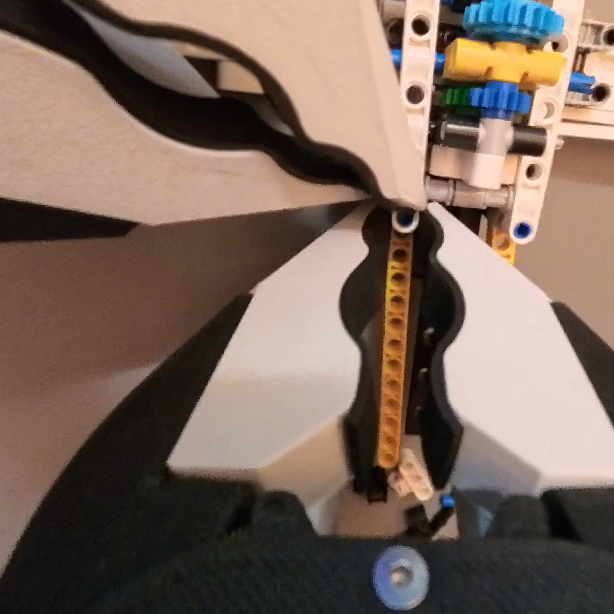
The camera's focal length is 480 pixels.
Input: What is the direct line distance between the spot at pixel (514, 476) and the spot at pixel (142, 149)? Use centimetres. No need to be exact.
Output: Roughly 7 centimetres in a straight line.
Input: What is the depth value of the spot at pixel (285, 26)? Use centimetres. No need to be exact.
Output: I'd estimate 7 centimetres.
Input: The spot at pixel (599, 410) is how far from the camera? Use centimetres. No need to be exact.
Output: Around 7 centimetres.
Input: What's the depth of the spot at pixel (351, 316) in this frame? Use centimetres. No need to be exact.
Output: About 10 centimetres from the camera.
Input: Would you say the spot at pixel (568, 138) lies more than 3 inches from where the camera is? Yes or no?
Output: yes
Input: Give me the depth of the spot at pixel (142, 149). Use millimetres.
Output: About 79 millimetres.
